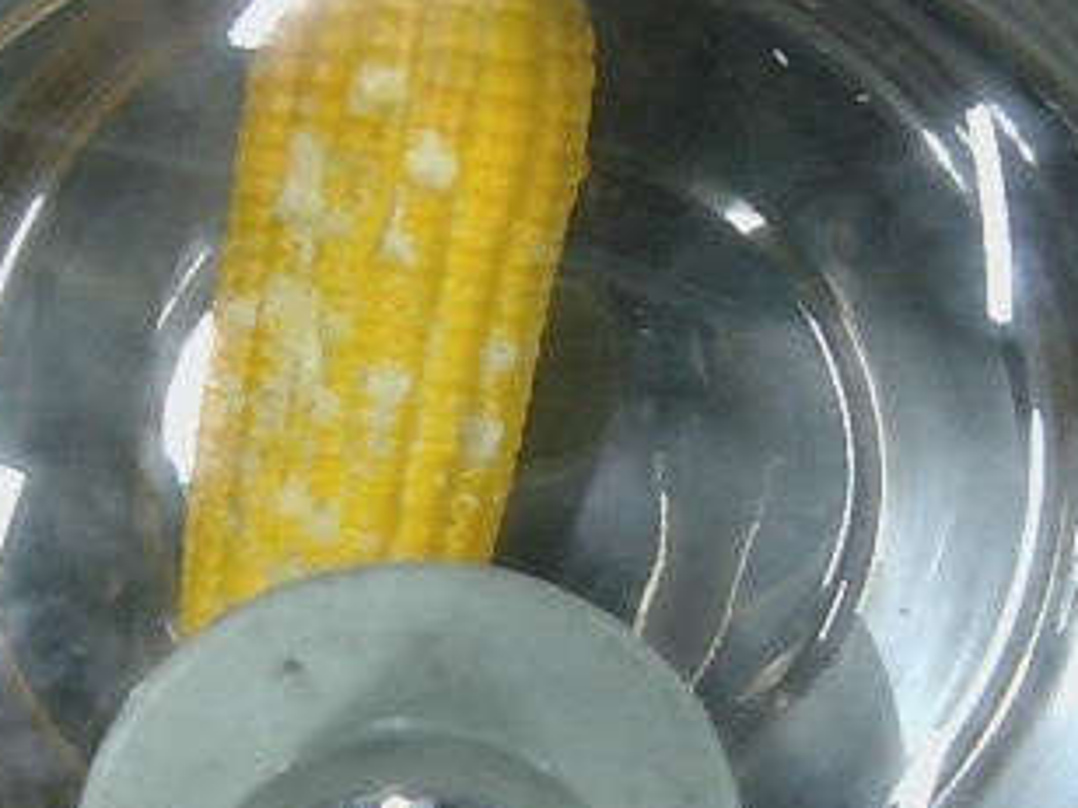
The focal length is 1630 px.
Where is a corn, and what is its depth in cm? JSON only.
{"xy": [414, 120], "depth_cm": 22.4}
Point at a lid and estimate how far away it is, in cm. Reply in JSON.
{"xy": [974, 424], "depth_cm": 26.4}
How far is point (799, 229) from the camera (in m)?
0.261
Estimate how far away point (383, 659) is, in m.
0.163
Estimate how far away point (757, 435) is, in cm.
29.2
